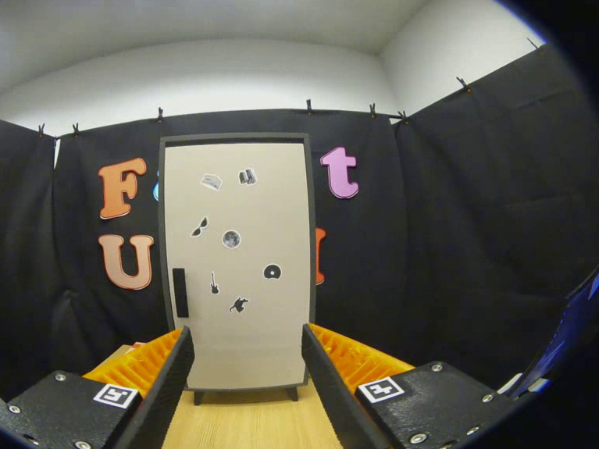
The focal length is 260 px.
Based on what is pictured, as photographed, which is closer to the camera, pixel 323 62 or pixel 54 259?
pixel 54 259

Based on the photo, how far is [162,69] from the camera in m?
1.245

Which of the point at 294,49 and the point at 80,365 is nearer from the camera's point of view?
the point at 80,365

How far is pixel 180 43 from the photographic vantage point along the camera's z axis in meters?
1.278

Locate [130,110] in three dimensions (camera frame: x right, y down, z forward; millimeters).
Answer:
(-1000, -836, 1183)

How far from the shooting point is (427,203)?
3.738 feet

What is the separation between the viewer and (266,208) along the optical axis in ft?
1.904

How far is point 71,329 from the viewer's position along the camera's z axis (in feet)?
2.486

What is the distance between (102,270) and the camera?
91.5 cm

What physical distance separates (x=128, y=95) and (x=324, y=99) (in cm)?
131.3

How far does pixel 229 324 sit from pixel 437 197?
1.057 m

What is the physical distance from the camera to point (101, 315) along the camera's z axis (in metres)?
0.892

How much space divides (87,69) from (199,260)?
6.631ft

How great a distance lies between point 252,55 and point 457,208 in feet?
5.509

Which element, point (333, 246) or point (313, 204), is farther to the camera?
point (333, 246)

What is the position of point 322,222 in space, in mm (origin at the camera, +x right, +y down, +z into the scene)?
(107, -8, 1197)

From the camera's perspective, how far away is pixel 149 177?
38.65 inches
